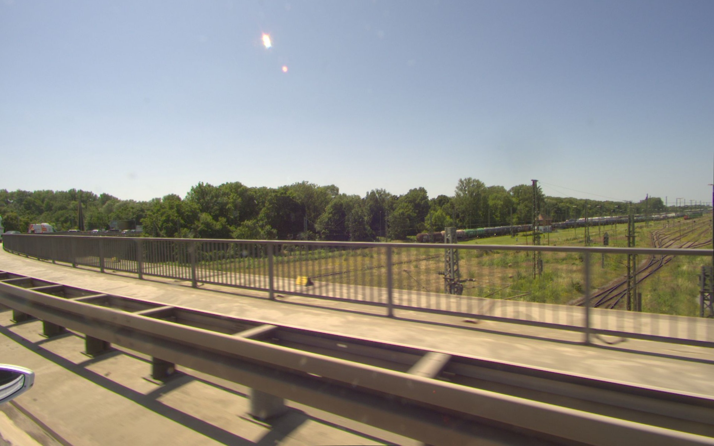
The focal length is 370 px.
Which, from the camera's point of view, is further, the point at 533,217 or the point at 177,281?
the point at 533,217

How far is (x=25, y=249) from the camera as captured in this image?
16822 millimetres

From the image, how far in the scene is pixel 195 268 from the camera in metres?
7.69

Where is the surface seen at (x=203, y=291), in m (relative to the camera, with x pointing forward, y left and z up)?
(7.22, 3.05, -1.18)

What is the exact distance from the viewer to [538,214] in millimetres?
51931

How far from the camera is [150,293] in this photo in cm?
713

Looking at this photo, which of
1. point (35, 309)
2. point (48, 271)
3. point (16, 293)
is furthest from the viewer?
point (48, 271)

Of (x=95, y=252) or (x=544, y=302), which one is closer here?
(x=95, y=252)

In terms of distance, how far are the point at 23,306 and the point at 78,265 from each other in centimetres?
895

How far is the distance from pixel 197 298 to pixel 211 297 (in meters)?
0.22

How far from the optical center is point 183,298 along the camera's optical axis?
261 inches

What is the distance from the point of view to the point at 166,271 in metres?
10.1

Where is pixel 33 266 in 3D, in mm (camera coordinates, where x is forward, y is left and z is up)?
(11950, 10597, -1159)

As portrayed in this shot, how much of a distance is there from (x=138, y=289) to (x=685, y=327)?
4003 centimetres

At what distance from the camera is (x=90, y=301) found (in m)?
4.03

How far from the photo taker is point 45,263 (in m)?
12.9

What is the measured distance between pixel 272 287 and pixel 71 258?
9.88m

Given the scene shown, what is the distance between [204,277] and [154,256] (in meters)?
1.25

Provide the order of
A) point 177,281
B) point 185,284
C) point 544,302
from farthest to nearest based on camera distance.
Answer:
point 544,302 > point 177,281 > point 185,284

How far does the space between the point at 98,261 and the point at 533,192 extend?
5291 centimetres

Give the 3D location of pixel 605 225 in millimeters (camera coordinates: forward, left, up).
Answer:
(46180, -31351, 478)

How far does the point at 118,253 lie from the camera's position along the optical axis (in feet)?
31.9

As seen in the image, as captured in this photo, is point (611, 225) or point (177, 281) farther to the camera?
point (611, 225)
